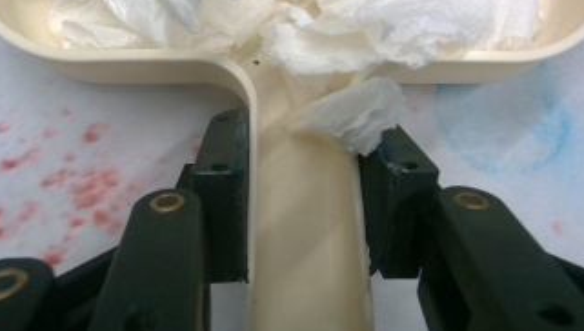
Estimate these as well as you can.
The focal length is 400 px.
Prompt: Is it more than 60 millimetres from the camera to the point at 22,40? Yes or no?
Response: Yes.

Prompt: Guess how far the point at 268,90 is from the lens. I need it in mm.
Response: About 92 millimetres.

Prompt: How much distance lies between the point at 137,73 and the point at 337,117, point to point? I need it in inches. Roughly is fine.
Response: About 2 inches.

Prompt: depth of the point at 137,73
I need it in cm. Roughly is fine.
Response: About 9 centimetres.

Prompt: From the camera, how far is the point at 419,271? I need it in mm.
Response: About 76 millimetres.

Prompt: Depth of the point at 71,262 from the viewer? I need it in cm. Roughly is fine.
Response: About 11 centimetres.

